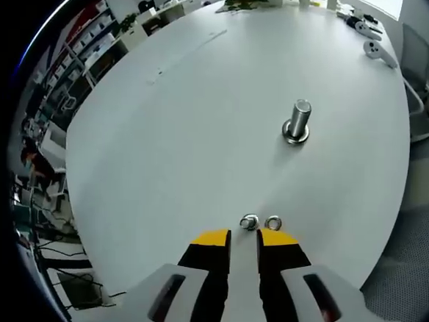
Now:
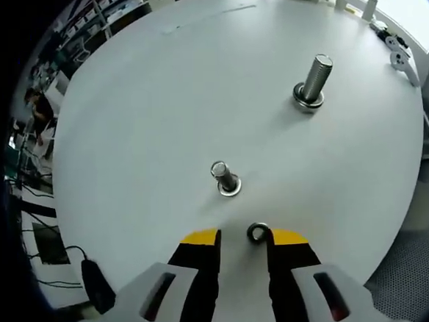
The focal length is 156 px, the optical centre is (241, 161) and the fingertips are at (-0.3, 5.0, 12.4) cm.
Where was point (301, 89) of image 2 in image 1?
[288, 127]
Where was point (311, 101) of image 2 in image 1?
[298, 136]
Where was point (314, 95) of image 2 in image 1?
[300, 131]
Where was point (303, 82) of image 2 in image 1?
[289, 119]
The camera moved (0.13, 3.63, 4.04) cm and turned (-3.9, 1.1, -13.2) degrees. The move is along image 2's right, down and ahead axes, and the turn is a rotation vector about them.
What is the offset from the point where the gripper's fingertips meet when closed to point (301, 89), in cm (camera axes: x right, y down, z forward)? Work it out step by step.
Same point in image 1: (288, 127)
Lens distortion: too large to triangulate
Depth by eye ≈ 14.7 cm
Right of the camera ≈ 6.5 cm
Down from the camera ≈ -7.8 cm
From the fingertips = (right, down, depth) - fingertips = (6.5, -7.8, 14.7) - (-0.3, 5.0, 12.4) = (6.8, -12.8, 2.3) cm
Between the fingers? no
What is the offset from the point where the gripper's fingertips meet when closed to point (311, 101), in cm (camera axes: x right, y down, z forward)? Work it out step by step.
Same point in image 1: (298, 136)
Lens distortion: too large to triangulate
Depth by eye ≈ 14.4 cm
Right of the camera ≈ 7.4 cm
Down from the camera ≈ -6.4 cm
From the fingertips = (right, down, depth) - fingertips = (7.4, -6.4, 14.4) - (-0.3, 5.0, 12.4) = (7.7, -11.4, 2.0) cm
Between the fingers? no
